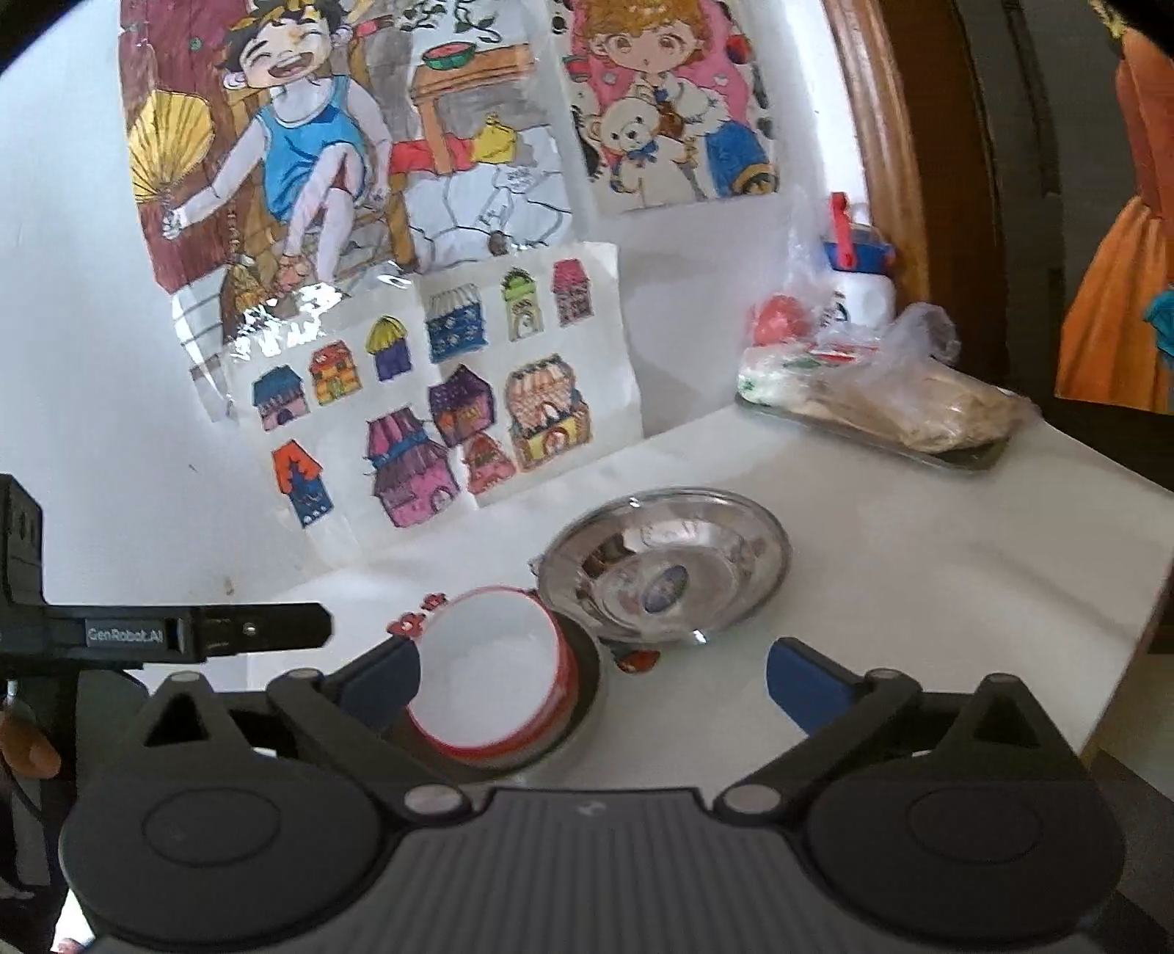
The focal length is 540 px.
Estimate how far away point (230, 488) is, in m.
0.42
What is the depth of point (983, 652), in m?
0.25
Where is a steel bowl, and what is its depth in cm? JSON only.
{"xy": [654, 568], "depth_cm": 38.8}
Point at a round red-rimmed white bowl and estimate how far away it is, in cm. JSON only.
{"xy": [499, 680], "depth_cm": 25.7}
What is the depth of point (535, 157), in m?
0.43
